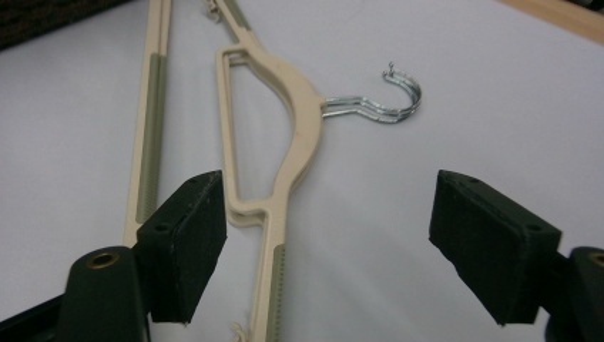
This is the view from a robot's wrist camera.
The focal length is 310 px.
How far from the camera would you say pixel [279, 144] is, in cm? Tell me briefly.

From the lens, pixel [279, 144] is about 22.1 cm away.

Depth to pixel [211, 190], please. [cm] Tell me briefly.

The distance between the lens and pixel [211, 190] is 8.8 cm.

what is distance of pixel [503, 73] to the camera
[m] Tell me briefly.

The z-distance from the camera to pixel [503, 73] is 0.259 m.

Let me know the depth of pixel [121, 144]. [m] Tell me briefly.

Along the camera's viewing axis, pixel [121, 144] is 0.223 m out.

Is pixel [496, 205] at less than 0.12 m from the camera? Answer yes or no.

yes

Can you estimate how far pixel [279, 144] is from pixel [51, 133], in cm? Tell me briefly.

A string stretched from pixel [51, 133] to pixel [279, 144] would measure 17.1 cm.

